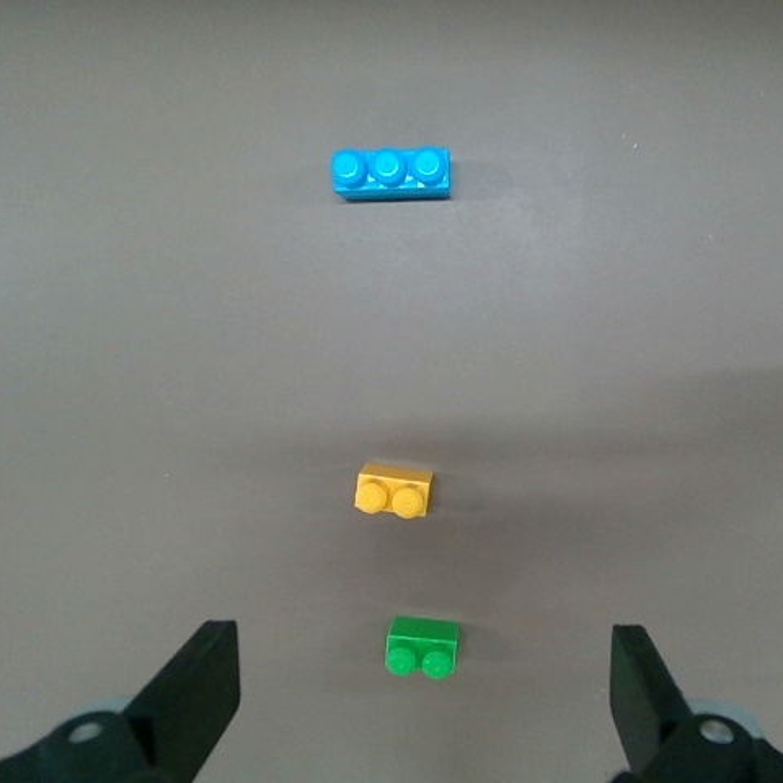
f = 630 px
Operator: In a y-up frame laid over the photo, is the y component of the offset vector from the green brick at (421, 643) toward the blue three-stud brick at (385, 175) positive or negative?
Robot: positive
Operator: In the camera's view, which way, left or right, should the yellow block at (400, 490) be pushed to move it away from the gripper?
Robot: left
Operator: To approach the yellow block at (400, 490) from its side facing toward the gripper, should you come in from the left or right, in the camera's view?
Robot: right
